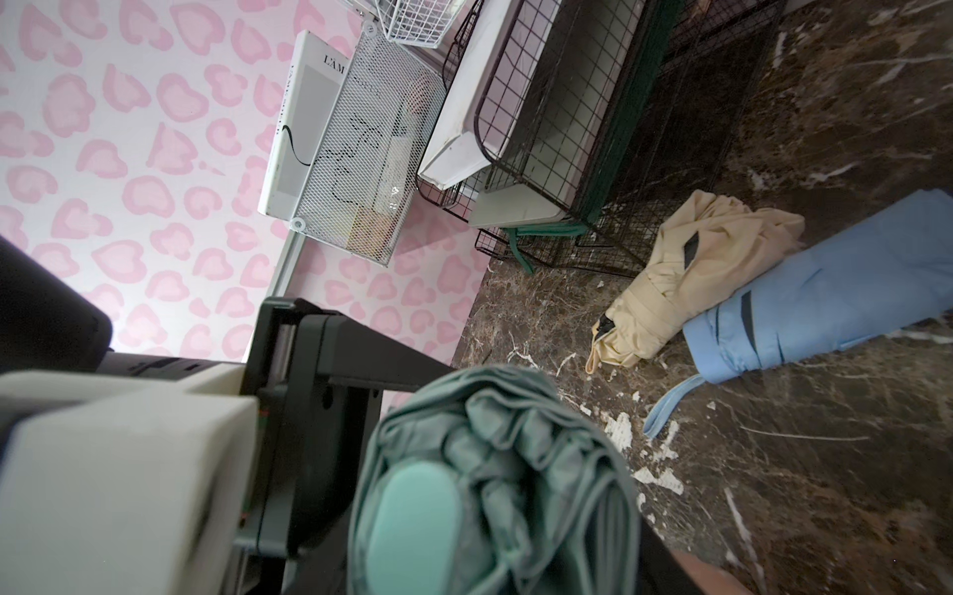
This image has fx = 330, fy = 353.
Query: For the slowest grab of the beige umbrella near (685,278), should the gripper parked at the left or right edge of the picture be used?
A) right
B) left
Result: B
Query: Would the beige umbrella near (685,278) get closer to the centre if the camera's view shifted left?
A) yes
B) no
Result: B
